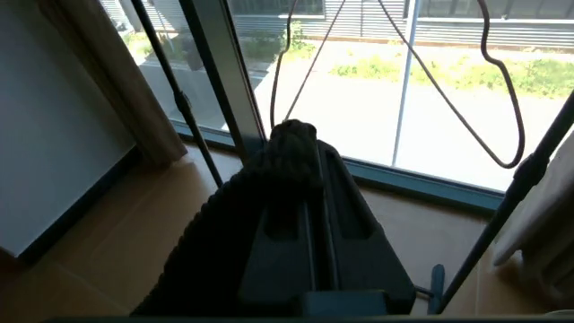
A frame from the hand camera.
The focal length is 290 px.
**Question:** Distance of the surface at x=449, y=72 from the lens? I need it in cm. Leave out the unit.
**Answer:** 95.8

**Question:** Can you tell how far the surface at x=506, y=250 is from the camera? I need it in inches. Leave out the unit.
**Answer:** 39.7

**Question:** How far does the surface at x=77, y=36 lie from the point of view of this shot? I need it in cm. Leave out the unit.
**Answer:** 128.1

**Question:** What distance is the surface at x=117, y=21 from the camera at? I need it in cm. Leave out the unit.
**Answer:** 144.7

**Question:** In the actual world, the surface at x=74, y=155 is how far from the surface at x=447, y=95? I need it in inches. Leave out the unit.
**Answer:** 68.6

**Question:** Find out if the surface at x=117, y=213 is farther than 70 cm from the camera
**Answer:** yes

